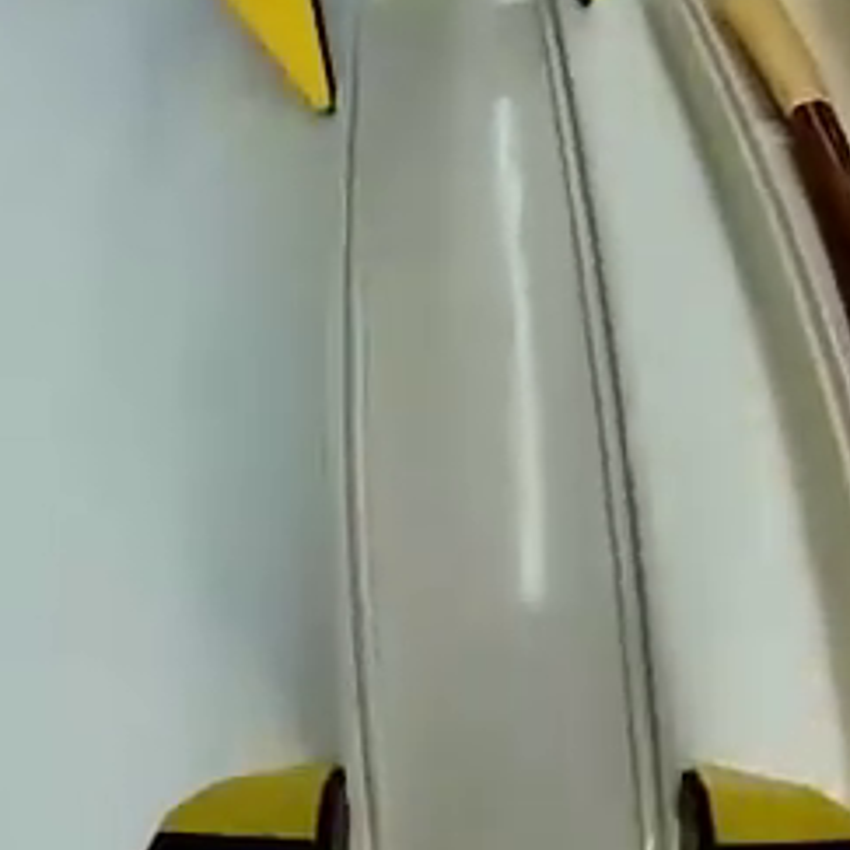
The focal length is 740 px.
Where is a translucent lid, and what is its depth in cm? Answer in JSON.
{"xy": [508, 767], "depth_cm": 11.9}
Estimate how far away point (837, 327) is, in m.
0.136
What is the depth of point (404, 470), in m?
0.133
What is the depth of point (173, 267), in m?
0.151
